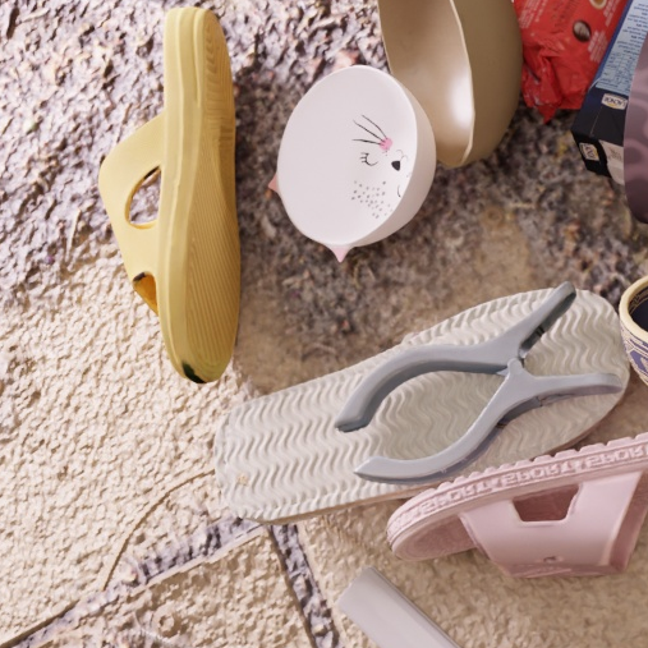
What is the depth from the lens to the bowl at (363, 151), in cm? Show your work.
Edge pixels: (291, 222), (415, 98)
Actual size across the view: about 11.4 cm
Size in the image = sqrt((415 - 291)^2 + (222 - 98)^2) = 175 px
Focal length: about 1170 px
Distance from the camera = focal length * actual size / size in the image = 1170 * 11.4 / 175 = 76.2 cm
